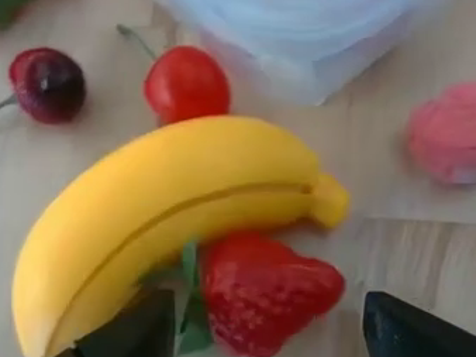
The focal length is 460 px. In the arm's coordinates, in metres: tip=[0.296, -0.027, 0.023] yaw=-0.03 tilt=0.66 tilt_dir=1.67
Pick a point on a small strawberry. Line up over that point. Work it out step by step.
Small strawberry: pixel (265, 289)
Where the gripper would land: (271, 309)
Error right in the image: about -0.001 m
Error up in the image: about 0.004 m
Image right, in the arm's axes = (cos(yaw), sin(yaw)) = (cos(-0.03), sin(-0.03)) = (1.000, -0.030)
Image up, in the arm's axes = (-sin(yaw), cos(yaw)) = (0.030, 1.000)
Move = error right * image right + error up * image up = -0.001 * (1.000, -0.030) + 0.004 * (0.030, 1.000) = (-0.001, 0.004) m
Goal = tip + move = (0.296, -0.027) + (-0.001, 0.004) = (0.295, -0.023) m
Distance to move = sqrt((-0.001)^2 + 0.004^2) = 0.004 m
Lined up already (within 0.02 m)? 0.004 < 0.02, so yes
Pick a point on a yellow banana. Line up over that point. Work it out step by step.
Yellow banana: pixel (164, 219)
Where the gripper would land: (271, 309)
Error right in the image: about -0.025 m
Error up in the image: about 0.021 m
Image right, in the arm's axes = (cos(yaw), sin(yaw)) = (cos(-0.03), sin(-0.03)) = (1.000, -0.030)
Image up, in the arm's axes = (-sin(yaw), cos(yaw)) = (0.030, 1.000)
Move = error right * image right + error up * image up = -0.025 * (1.000, -0.030) + 0.021 * (0.030, 1.000) = (-0.024, 0.022) m
Goal = tip + move = (0.296, -0.027) + (-0.024, 0.022) = (0.272, -0.005) m
Distance to move = sqrt((-0.024)^2 + 0.022^2) = 0.033 m
Lined up already (within 0.02 m)? 0.033 >= 0.02, so no
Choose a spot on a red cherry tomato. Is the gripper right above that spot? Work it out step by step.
Red cherry tomato: pixel (188, 81)
Where the gripper would land: (271, 309)
Error right in the image: about -0.022 m
Error up in the image: about 0.065 m
Image right, in the arm's axes = (cos(yaw), sin(yaw)) = (cos(-0.03), sin(-0.03)) = (1.000, -0.030)
Image up, in the arm's axes = (-sin(yaw), cos(yaw)) = (0.030, 1.000)
Move = error right * image right + error up * image up = -0.022 * (1.000, -0.030) + 0.065 * (0.030, 1.000) = (-0.020, 0.066) m
Goal = tip + move = (0.296, -0.027) + (-0.020, 0.066) = (0.276, 0.039) m
Distance to move = sqrt((-0.020)^2 + 0.066^2) = 0.069 m
Lined up (within 0.02 m)? 0.069 >= 0.02, so no
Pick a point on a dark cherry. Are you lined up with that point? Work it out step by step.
Dark cherry: pixel (48, 83)
Where the gripper would land: (271, 309)
Error right in the image: about -0.065 m
Error up in the image: about 0.069 m
Image right, in the arm's axes = (cos(yaw), sin(yaw)) = (cos(-0.03), sin(-0.03)) = (1.000, -0.030)
Image up, in the arm's axes = (-sin(yaw), cos(yaw)) = (0.030, 1.000)
Move = error right * image right + error up * image up = -0.065 * (1.000, -0.030) + 0.069 * (0.030, 1.000) = (-0.063, 0.071) m
Goal = tip + move = (0.296, -0.027) + (-0.063, 0.071) = (0.233, 0.044) m
Distance to move = sqrt((-0.063)^2 + 0.071^2) = 0.095 m
Lined up (within 0.02 m)? 0.095 >= 0.02, so no
